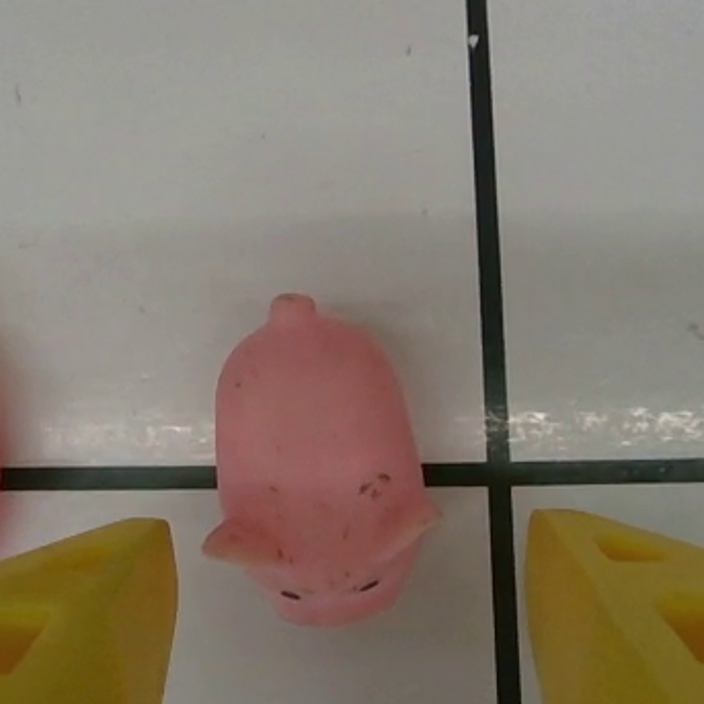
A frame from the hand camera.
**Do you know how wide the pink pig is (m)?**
Approximately 0.031 m.

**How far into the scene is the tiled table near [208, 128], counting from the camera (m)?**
Approximately 0.150 m.

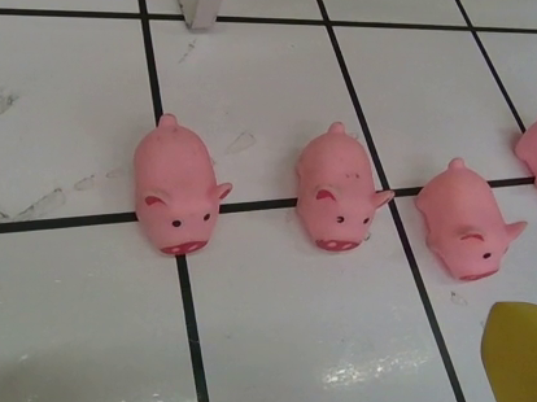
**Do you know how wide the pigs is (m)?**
Approximately 0.039 m.

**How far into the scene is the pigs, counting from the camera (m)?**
Approximately 0.179 m.

